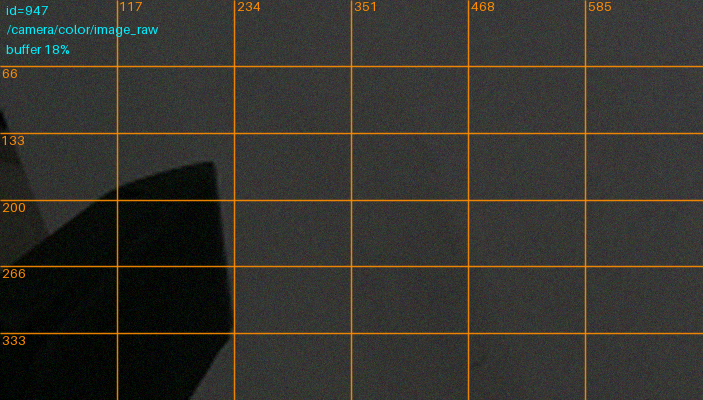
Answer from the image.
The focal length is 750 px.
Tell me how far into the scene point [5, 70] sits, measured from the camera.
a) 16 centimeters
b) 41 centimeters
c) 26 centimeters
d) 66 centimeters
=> c) 26 centimeters
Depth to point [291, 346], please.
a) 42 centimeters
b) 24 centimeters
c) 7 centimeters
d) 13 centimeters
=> b) 24 centimeters
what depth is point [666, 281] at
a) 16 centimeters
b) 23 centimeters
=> b) 23 centimeters
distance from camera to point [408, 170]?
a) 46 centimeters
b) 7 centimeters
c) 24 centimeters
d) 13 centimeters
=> c) 24 centimeters
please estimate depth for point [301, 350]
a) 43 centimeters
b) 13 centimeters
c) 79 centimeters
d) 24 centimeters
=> d) 24 centimeters
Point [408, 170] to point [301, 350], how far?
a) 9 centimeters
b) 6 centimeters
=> b) 6 centimeters
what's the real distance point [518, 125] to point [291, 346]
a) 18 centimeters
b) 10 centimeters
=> b) 10 centimeters
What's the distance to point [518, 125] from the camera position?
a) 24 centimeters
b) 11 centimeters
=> a) 24 centimeters
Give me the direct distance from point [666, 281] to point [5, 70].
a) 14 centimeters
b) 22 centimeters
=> b) 22 centimeters
